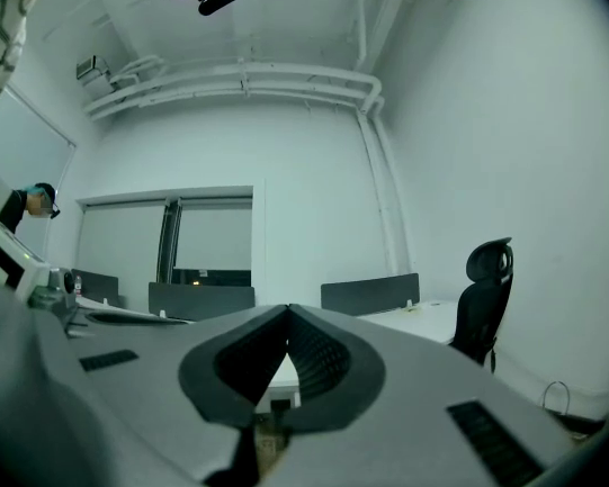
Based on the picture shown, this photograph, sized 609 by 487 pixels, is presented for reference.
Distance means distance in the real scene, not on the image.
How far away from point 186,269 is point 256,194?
2.871 feet

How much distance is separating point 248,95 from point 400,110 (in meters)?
1.56

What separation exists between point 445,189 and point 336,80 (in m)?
1.57

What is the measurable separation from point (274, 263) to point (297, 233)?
284mm

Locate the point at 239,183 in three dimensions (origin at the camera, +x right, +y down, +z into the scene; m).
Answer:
(-0.524, -0.476, 1.249)

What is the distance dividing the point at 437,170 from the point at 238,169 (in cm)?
162.7

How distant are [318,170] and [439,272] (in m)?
1.29

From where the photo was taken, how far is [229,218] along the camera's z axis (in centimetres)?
136.7

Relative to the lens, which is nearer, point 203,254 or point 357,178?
point 203,254

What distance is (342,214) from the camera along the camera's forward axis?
1.35 meters

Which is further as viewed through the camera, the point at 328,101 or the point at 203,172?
the point at 328,101

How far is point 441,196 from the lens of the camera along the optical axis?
109.6 centimetres

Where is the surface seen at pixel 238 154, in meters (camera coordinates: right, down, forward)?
(-0.573, -0.769, 1.286)

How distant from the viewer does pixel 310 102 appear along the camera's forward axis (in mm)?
1513

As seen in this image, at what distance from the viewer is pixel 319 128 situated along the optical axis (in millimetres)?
1462

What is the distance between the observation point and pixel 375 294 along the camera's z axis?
3.793 feet

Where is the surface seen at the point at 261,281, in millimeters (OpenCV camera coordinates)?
(-294, 270, 1158)

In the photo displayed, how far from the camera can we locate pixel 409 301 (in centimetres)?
117.7

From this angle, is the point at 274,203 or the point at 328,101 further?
the point at 328,101

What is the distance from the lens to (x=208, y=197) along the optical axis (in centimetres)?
134.5

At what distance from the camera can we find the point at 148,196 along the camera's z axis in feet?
3.84
